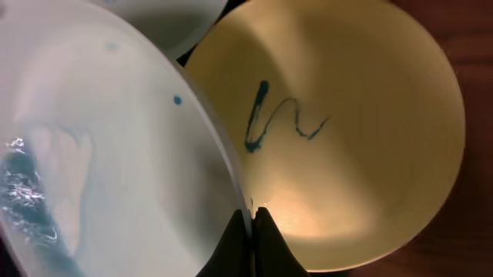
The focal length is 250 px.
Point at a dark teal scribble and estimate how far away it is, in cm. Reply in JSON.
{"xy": [252, 145], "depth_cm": 18.0}
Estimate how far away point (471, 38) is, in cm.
21.2
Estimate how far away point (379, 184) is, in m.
0.17
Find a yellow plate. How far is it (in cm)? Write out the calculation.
Position in the image: (322, 73)
Edges: (242, 163), (450, 66)
Size in pixels = √((450 - 242)² + (163 - 66)²) = 230 px
Physical size ≈ 14.7 cm
Distance = focal length × physical size / size in pixels = 250 × 14.7 / 230 = 16.0 cm
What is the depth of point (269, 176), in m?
0.18
